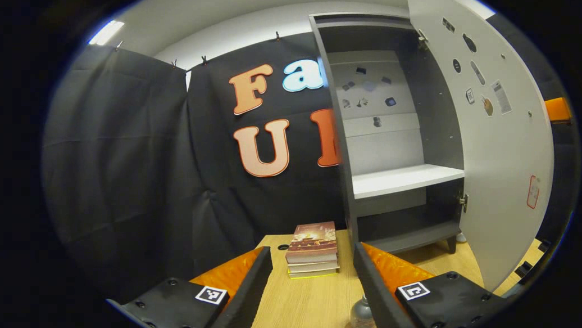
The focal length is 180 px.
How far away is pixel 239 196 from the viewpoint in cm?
103.7

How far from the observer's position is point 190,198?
0.895 meters

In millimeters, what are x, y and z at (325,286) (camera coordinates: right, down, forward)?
(100, 449, 445)

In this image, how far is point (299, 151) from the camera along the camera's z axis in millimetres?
903

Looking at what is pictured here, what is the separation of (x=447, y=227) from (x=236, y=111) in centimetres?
117.0

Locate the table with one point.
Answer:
(298, 316)

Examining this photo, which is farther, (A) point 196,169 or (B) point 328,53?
(A) point 196,169

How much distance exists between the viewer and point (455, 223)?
36.9 cm

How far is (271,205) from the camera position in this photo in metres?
0.988

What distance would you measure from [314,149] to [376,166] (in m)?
0.322

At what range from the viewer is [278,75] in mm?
932

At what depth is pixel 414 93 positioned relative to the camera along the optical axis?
0.564 meters

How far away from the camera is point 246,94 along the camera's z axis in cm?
96.9

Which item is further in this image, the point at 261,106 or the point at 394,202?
the point at 261,106

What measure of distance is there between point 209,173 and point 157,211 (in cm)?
42.0

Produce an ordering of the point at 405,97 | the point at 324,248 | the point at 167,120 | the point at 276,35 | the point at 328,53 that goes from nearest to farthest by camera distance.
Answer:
1. the point at 324,248
2. the point at 405,97
3. the point at 328,53
4. the point at 167,120
5. the point at 276,35

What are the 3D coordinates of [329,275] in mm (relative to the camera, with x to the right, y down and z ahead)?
(123, 441, 500)

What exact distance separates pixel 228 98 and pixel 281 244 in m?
0.982
